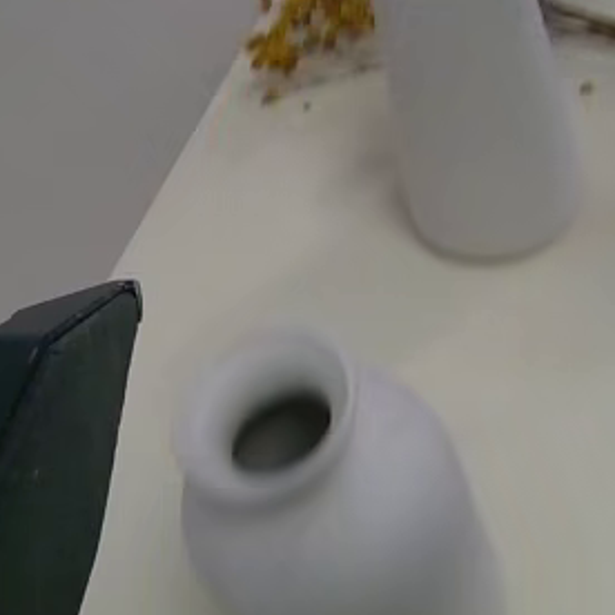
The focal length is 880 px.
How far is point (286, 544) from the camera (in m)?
0.198
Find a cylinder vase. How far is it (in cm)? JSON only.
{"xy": [475, 83], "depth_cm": 32.7}
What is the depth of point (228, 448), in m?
0.202
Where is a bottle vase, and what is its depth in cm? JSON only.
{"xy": [328, 529], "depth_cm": 19.6}
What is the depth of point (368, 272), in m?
0.395
